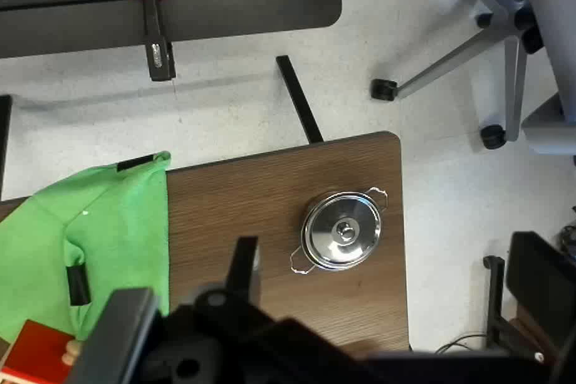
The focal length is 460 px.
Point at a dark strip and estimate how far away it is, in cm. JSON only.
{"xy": [75, 271], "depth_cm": 49.5}
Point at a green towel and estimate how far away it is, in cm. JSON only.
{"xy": [92, 221], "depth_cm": 48.8}
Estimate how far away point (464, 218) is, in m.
1.40
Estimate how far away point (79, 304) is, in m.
0.50
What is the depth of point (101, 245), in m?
0.50
